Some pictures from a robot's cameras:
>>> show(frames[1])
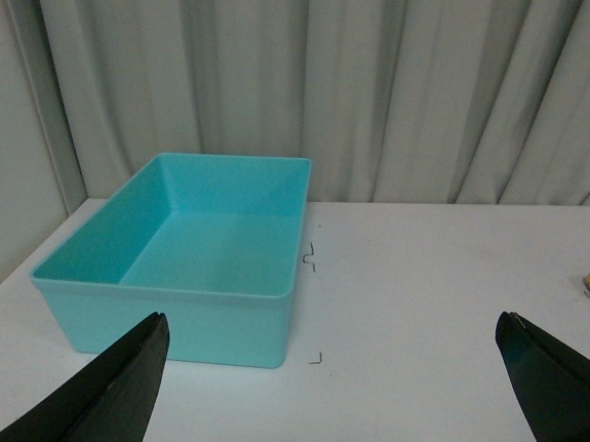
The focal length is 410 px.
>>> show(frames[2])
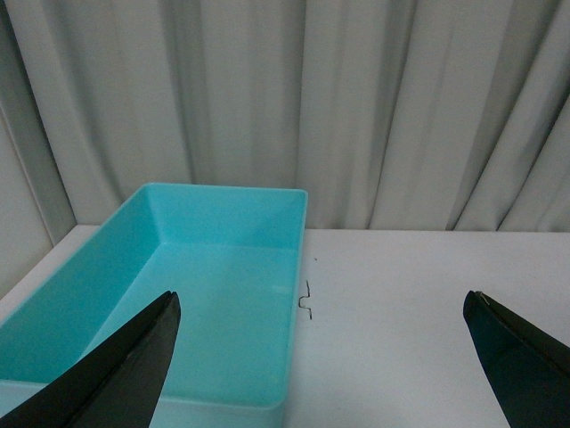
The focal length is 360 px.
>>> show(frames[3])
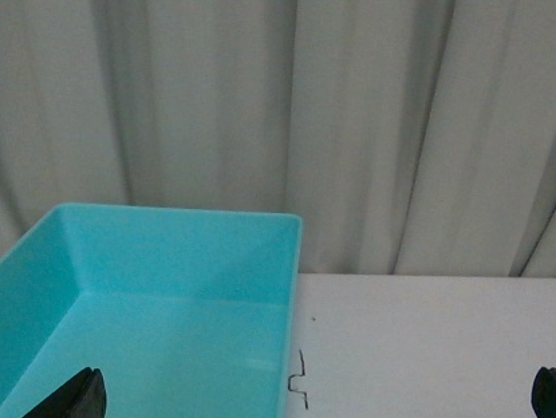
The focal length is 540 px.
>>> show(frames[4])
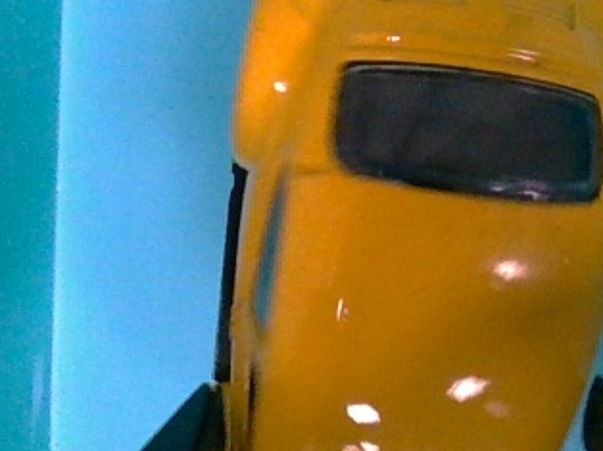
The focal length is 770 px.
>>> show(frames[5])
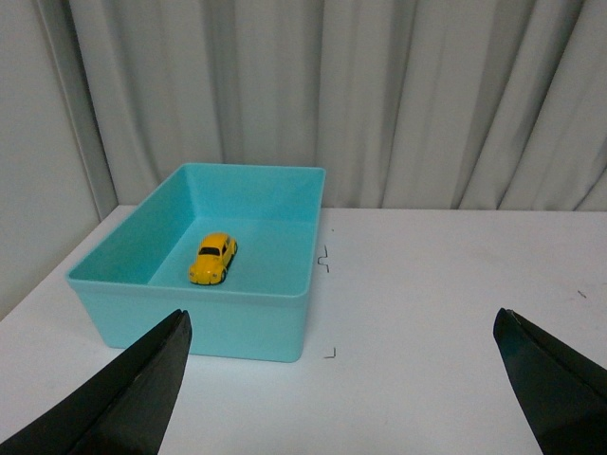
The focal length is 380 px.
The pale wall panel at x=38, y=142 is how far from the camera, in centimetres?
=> 51.2
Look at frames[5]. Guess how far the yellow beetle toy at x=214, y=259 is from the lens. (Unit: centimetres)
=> 49.0
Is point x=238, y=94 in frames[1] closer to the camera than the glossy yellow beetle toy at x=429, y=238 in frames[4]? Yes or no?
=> no
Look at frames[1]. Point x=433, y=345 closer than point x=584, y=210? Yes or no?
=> yes
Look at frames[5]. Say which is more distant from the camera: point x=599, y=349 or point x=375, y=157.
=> point x=375, y=157
